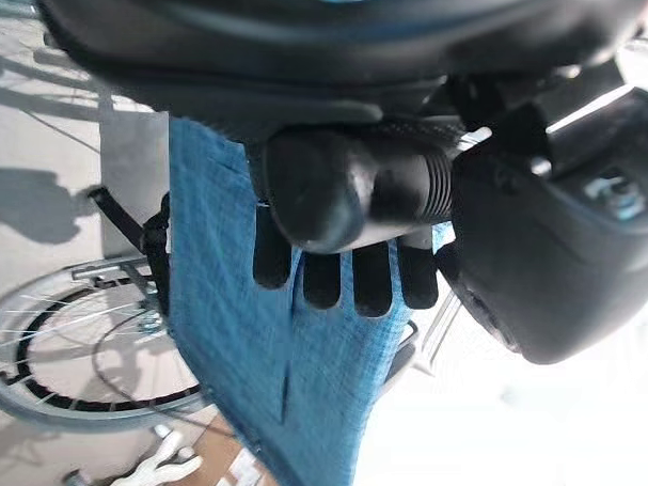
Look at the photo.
1. Depth reading at the point at [225, 360] (centimeters)?
39.9 cm
2. What's the range from the camera to the point at [380, 210] (centimeters)?
8.0 cm
3. Next, the distance between the point at [245, 237] and the point at [225, 360]. Give it in centimeters.
16.8 cm
4. How far is it from the point at [380, 210] over to the point at [47, 261] (centimeters)?
84.2 cm
